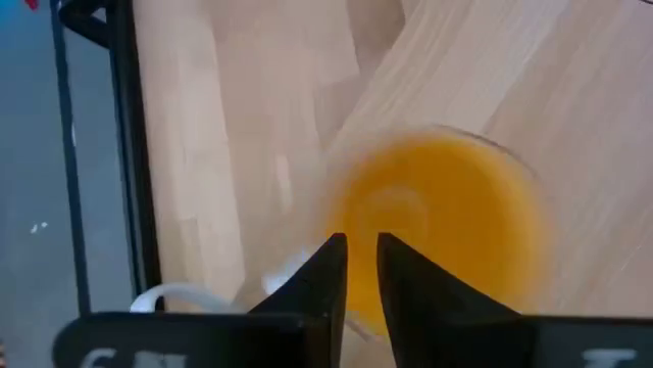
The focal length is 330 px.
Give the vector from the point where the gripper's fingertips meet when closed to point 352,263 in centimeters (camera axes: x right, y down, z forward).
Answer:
(0.7, 3.7, 13.7)

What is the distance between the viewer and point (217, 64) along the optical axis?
35.4cm

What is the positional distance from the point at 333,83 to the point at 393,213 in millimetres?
145

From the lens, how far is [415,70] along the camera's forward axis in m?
0.241

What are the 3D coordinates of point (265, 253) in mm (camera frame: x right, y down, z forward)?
(-61, 63, 316)

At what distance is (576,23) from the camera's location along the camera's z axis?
21.3 centimetres

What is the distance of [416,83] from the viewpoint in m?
0.240

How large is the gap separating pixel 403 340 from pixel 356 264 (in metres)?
0.168

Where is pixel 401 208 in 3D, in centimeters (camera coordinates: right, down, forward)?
(5.2, 1.5, 23.7)

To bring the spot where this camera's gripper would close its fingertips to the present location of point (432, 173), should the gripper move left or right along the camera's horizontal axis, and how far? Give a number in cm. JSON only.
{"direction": "right", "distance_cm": 6.2}

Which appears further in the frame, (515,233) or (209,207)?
(209,207)

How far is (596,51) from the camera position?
208 mm

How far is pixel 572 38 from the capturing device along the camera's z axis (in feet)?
0.696

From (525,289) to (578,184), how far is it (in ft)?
0.241

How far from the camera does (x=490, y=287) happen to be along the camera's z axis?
0.214m

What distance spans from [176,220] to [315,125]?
181 mm

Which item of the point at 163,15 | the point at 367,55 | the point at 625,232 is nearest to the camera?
the point at 625,232

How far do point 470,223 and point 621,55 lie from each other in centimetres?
13.9

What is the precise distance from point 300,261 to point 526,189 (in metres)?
0.167

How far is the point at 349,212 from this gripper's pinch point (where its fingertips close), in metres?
0.141

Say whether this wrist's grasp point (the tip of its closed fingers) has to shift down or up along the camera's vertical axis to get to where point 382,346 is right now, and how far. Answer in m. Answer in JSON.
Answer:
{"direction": "down", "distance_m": 0.093}

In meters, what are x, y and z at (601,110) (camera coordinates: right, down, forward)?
(0.170, -0.048, 0.204)

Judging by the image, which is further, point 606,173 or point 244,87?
point 244,87

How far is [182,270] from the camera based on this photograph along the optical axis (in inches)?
13.44

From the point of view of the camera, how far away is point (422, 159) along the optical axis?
234 mm

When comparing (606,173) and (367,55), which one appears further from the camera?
(367,55)

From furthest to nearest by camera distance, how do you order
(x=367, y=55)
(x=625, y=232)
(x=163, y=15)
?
(x=163, y=15), (x=367, y=55), (x=625, y=232)
